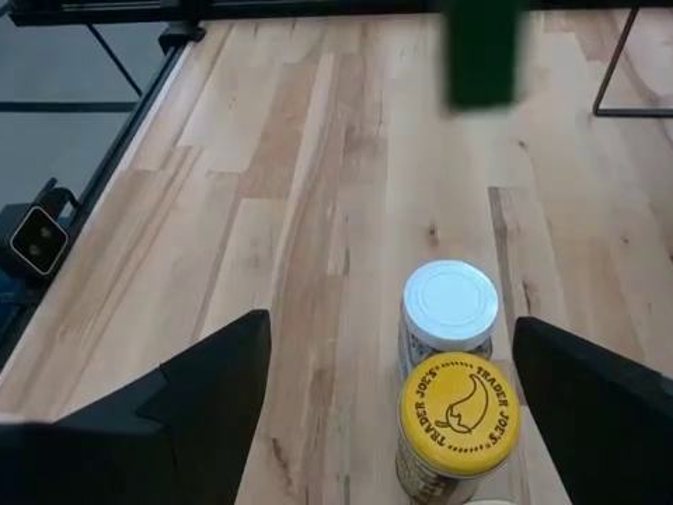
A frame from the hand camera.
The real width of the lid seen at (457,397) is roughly 4.7 cm.
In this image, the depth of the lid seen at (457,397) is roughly 18.4 cm.
